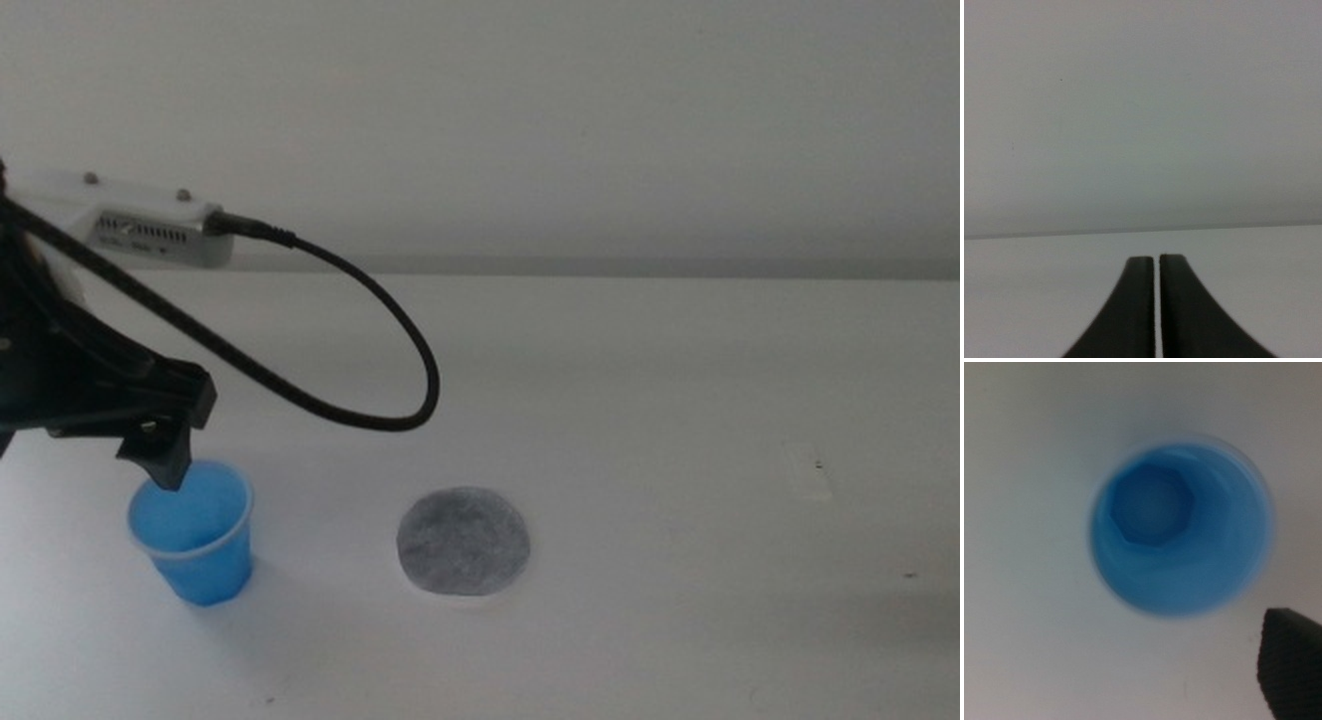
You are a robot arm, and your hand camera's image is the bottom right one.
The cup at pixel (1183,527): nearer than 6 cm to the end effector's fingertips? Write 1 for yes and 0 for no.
0

